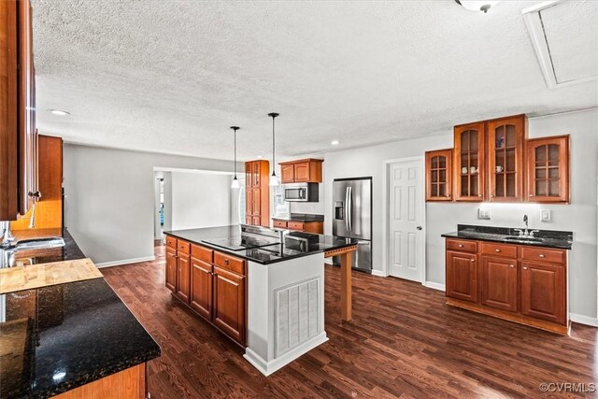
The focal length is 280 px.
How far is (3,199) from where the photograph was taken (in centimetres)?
61

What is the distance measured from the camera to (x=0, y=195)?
0.60 metres

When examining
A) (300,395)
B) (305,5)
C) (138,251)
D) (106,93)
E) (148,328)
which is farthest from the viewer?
(138,251)

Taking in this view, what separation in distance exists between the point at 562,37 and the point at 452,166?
2.47 m

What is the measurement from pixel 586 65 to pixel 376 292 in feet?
10.8

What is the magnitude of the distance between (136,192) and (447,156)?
5755mm

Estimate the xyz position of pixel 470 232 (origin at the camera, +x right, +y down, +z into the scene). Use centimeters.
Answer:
(234, 45, 389)

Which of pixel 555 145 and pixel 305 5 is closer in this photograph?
pixel 305 5

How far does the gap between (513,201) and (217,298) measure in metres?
3.52

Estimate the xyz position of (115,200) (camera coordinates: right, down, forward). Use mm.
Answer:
(-3609, 18, 5590)

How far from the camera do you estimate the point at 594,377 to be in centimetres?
223

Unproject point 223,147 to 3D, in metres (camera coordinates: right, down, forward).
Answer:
(-1.40, -0.98, 5.31)

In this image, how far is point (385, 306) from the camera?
367 centimetres

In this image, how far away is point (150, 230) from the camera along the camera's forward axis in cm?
600

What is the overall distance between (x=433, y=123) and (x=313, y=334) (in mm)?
2920

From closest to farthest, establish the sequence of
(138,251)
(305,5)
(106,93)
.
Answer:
(305,5) < (106,93) < (138,251)

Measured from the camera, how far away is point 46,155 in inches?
142

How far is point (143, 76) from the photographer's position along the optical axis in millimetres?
2178

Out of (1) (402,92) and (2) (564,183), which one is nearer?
(1) (402,92)

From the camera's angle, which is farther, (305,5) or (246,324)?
(246,324)

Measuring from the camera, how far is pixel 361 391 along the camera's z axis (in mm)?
2084

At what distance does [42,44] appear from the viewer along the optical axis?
1703mm

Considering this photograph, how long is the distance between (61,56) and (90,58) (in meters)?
0.17
